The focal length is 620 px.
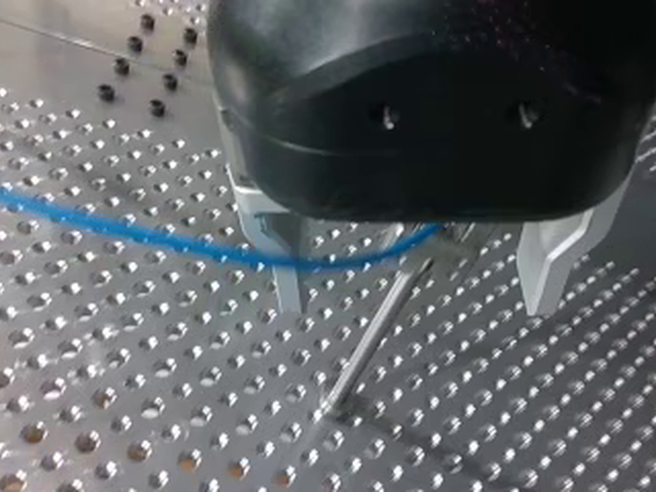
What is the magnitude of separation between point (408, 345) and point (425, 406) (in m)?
0.04

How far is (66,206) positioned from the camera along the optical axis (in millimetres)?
328

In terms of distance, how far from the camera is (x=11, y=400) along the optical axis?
0.26 meters

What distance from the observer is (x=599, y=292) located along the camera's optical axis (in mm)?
405

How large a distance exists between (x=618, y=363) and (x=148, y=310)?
271 mm

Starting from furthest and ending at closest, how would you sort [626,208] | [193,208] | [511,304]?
[626,208]
[511,304]
[193,208]

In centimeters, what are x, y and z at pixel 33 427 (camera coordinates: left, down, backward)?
(11.5, 7.1, -25.2)

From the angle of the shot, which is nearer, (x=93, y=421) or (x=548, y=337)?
(x=93, y=421)

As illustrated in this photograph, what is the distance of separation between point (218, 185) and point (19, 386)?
0.15 metres

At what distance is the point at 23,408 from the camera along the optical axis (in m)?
0.26

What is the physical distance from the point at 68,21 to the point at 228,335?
260 millimetres

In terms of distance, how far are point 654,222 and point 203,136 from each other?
1.147 feet

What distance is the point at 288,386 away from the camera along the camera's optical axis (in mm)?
294

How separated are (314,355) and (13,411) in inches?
5.11

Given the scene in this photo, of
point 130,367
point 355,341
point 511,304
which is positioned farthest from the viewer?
point 511,304

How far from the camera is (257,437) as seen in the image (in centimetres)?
27.4

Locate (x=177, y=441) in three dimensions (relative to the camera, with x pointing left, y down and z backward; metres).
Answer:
(0.063, 0.082, -0.263)

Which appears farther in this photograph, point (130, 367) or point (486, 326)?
point (486, 326)

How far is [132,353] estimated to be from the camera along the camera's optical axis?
28.3 cm

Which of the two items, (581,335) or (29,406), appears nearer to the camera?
(29,406)

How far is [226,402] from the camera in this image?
0.933 feet

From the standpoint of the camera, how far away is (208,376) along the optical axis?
0.29 metres

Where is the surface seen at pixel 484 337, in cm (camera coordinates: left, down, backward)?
(-9.0, 5.2, -35.0)
